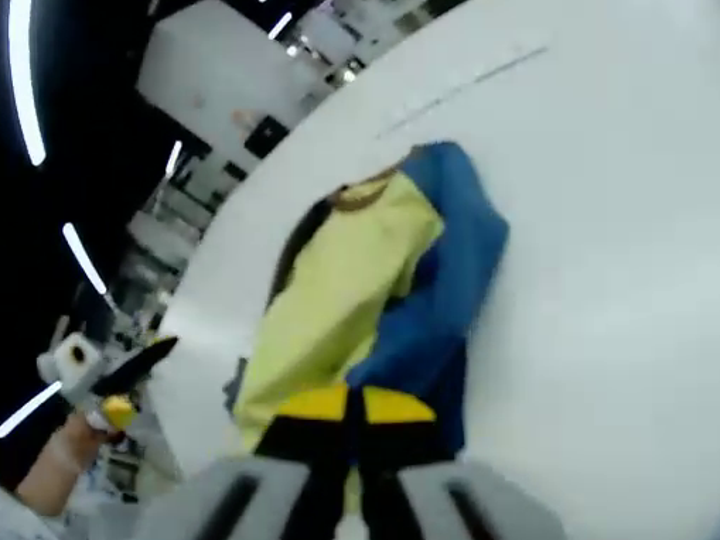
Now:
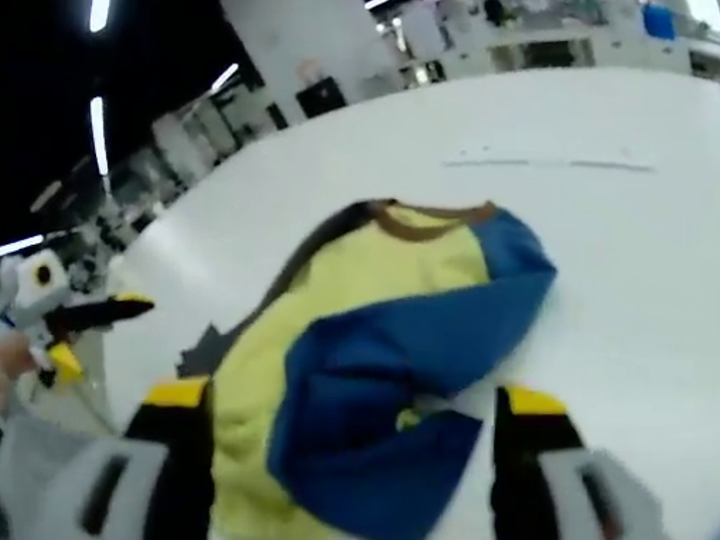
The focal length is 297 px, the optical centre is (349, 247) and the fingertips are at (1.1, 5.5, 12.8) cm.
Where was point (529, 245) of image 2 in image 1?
[455, 159]
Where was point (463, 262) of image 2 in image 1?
[409, 202]
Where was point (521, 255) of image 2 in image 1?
[450, 170]
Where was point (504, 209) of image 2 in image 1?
[428, 143]
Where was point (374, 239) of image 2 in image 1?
[337, 223]
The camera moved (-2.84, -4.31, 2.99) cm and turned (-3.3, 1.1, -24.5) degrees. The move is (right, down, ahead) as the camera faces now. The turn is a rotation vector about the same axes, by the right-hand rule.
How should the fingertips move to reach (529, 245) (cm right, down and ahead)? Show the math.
In image 1: (455, 159)
Lens distortion: significant, but it mostly cancels in the depth
Corrected for the turn = (455, 159) rotated by (3.3, -1.1, 24.5) degrees = (481, 193)
Parallax in y = 193 - 245 = -52 px
Pixels from centre = 193 - 247 = -54 px
Depth = (focal length * move down - pixels from centre * move ahead) / parallax = (297 * (-4.31) - (-54) * 2.99) / (-52) = (-1280.07 - (-161.46)) / (-52) = -1118.61 / (-52) = 21.5 cm
Right of the camera: about 15.0 cm
Down from the camera: about -0.2 cm
Offset = (right, down, depth) - fingertips = (15.0, -0.2, 21.5) - (1.1, 5.5, 12.8) = (13.9, -5.7, 8.7) cm
Between the fingers? no
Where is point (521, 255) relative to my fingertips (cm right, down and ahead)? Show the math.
In image 1: (450, 170)
Lens distortion: significant, but it mostly cancels in the depth
Corrected for the turn = (450, 170) rotated by (3.3, -1.1, 24.5) degrees = (472, 201)
Parallax in y = 201 - 255 = -54 px
Pixels from centre = 201 - 247 = -46 px
Depth = (focal length * move down - pixels from centre * move ahead) / parallax = (297 * (-4.31) - (-46) * 2.99) / (-54) = (-1280.07 - (-137.54)) / (-54) = -1142.53 / (-54) = 21.2 cm
Right of the camera: about 13.9 cm
Down from the camera: about 0.6 cm
Offset = (right, down, depth) - fingertips = (13.9, 0.6, 21.2) - (1.1, 5.5, 12.8) = (12.8, -4.9, 8.4) cm
Between the fingers? no
